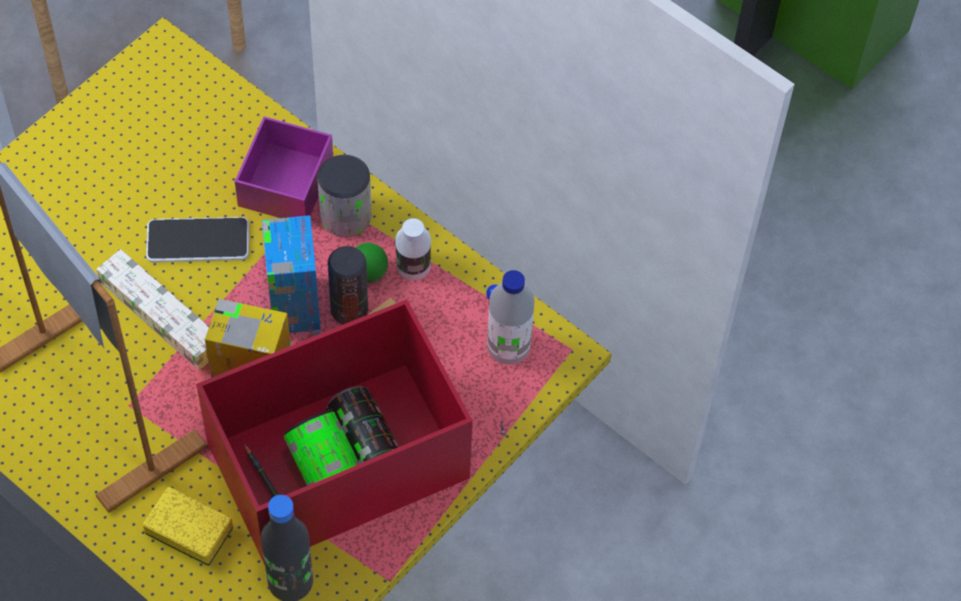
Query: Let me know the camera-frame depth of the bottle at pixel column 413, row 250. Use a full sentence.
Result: The z-distance from the camera to the bottle at pixel column 413, row 250 is 2.93 m.
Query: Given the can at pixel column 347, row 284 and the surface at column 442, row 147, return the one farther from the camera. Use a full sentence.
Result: In this photo, of the can at pixel column 347, row 284 and the surface at column 442, row 147, the more distant one is the surface at column 442, row 147.
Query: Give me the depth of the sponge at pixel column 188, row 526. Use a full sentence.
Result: The range from the camera to the sponge at pixel column 188, row 526 is 2.76 m.
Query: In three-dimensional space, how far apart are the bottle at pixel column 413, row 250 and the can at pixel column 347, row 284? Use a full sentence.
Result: The segment joining the bottle at pixel column 413, row 250 and the can at pixel column 347, row 284 has a length of 0.13 m.
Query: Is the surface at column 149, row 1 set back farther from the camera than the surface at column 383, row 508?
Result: yes
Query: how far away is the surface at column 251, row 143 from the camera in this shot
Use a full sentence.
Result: The camera is separated from the surface at column 251, row 143 by 3.03 m.
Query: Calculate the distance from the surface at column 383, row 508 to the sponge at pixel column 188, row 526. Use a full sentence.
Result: The straight-line distance between the surface at column 383, row 508 and the sponge at pixel column 188, row 526 is 0.26 m.
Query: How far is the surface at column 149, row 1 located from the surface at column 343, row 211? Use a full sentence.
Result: The straight-line distance between the surface at column 149, row 1 and the surface at column 343, row 211 is 1.59 m.
